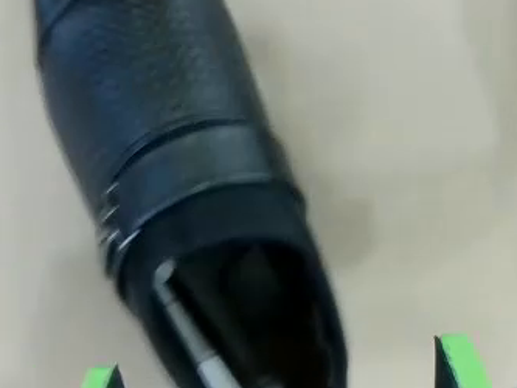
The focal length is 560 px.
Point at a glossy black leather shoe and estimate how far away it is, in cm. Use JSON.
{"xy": [177, 159], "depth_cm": 18.4}
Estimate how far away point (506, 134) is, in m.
0.302
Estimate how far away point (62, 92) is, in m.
0.212
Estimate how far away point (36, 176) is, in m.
0.252
